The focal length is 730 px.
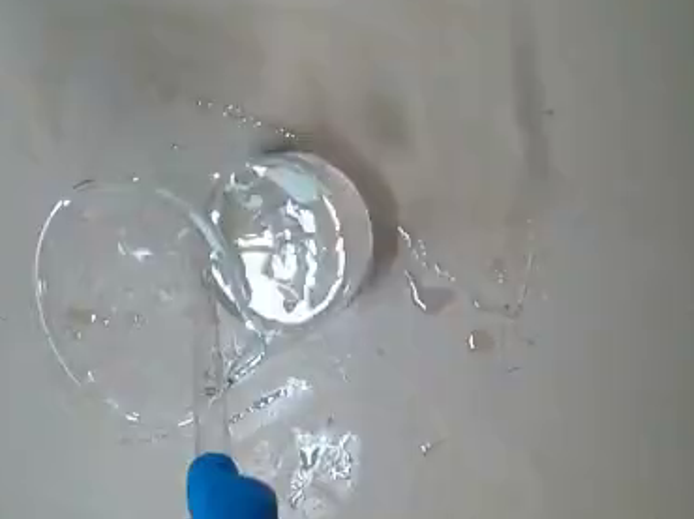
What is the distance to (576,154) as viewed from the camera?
295 millimetres

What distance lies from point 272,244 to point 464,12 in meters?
0.135

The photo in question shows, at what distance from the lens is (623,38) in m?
0.280

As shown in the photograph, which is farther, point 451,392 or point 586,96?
point 451,392

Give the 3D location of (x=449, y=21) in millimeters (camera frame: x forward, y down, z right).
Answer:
(304, -96, 41)

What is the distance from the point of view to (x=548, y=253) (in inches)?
12.09

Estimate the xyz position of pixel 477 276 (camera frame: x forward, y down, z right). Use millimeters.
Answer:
(321, 8, 56)

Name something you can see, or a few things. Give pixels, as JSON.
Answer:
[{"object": "glass beaker", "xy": [293, 242]}]

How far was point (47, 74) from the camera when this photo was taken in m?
0.394

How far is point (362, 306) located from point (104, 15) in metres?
0.200

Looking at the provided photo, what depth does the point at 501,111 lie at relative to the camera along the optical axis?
0.303 m

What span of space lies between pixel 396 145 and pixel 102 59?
16.8 cm

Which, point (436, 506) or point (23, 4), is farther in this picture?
point (23, 4)

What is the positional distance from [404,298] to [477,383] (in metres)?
0.050

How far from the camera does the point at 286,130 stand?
343mm

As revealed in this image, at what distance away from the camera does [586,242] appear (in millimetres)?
300

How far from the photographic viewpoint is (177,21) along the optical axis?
1.163 feet

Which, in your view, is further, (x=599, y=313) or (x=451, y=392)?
(x=451, y=392)
